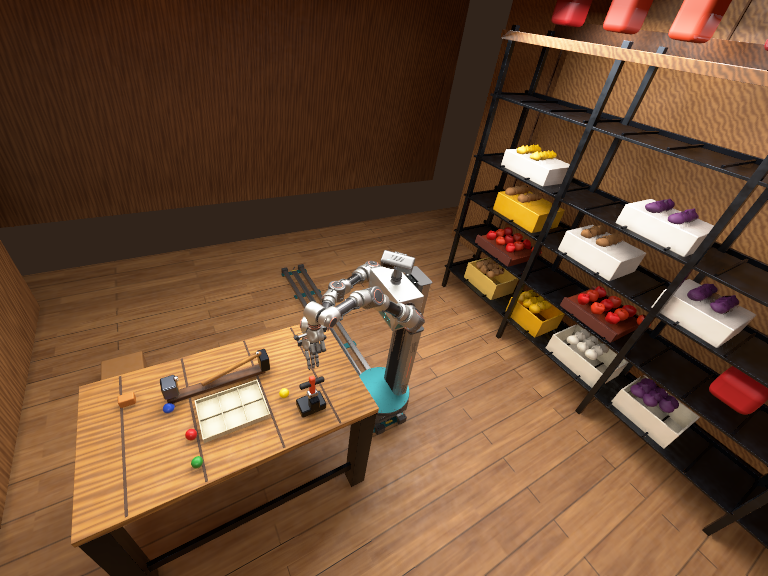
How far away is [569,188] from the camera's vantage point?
10.146ft

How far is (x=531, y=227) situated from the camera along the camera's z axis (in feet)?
10.537

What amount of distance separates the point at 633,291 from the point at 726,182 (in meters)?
1.054

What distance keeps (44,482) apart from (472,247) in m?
4.826

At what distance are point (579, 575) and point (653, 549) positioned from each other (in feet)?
1.978

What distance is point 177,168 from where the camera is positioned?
488.8cm

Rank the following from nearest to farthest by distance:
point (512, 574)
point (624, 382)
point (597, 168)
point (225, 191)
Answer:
point (512, 574) < point (624, 382) < point (597, 168) < point (225, 191)

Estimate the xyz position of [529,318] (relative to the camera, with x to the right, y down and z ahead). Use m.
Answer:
(1.398, 0.293, 3.487)

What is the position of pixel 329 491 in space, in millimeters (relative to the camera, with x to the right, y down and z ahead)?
(-366, 1366, 2437)

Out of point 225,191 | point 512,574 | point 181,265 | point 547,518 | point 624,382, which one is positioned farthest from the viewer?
point 225,191

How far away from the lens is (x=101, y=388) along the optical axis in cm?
190.2

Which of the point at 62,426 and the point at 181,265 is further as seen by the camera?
the point at 181,265

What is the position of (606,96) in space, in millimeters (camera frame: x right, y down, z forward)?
(1491, -1284, 2433)

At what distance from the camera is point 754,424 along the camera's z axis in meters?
2.357

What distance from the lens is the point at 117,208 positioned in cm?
480.3

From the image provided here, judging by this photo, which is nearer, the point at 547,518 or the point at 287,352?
the point at 287,352

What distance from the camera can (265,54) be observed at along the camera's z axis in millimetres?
4646

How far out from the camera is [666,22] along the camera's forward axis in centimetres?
280.1

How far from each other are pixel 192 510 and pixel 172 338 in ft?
5.186

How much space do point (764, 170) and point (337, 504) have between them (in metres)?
3.084

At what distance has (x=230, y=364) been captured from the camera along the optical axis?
2122 mm

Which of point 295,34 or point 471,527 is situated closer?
point 471,527

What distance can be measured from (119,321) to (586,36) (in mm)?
4781
